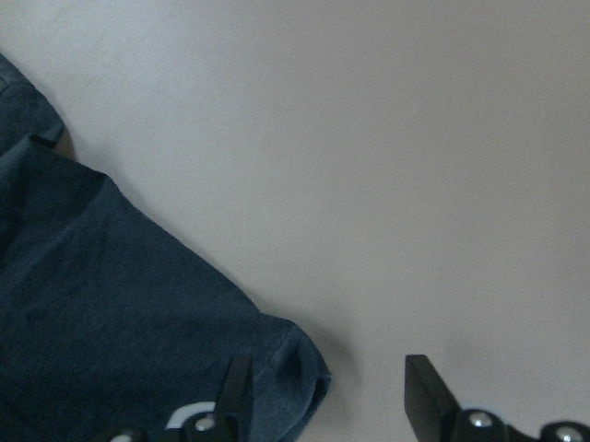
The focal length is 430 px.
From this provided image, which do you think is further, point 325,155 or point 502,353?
point 325,155

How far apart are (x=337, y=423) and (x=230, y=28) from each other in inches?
8.02

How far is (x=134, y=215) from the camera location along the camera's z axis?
0.188 metres

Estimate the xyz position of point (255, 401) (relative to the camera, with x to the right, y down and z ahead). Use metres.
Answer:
(-0.015, 0.067, 0.156)

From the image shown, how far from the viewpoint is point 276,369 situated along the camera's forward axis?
0.159 m

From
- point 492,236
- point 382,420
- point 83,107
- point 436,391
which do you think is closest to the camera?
point 436,391

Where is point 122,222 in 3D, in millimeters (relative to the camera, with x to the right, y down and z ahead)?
(-76, 1, 187)

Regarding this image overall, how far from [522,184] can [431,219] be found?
0.044 metres

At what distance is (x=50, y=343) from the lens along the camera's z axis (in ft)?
0.554

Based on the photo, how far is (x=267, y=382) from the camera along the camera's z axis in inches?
6.22

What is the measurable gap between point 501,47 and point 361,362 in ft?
0.573

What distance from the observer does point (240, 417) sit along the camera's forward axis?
0.113 m

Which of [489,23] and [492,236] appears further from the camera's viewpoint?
[489,23]

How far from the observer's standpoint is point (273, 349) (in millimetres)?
162

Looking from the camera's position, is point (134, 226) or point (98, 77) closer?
point (134, 226)

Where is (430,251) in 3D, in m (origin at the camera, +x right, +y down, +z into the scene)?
(0.055, 0.013, 0.175)

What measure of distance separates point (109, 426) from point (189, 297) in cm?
5.5

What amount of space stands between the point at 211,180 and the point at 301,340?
8.2 centimetres

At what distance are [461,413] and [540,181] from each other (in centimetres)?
12.2

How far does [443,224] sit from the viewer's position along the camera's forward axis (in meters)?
0.179

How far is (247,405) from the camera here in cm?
12.7

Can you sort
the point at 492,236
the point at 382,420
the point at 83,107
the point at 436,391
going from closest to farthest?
the point at 436,391, the point at 382,420, the point at 492,236, the point at 83,107

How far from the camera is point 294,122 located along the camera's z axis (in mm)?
205
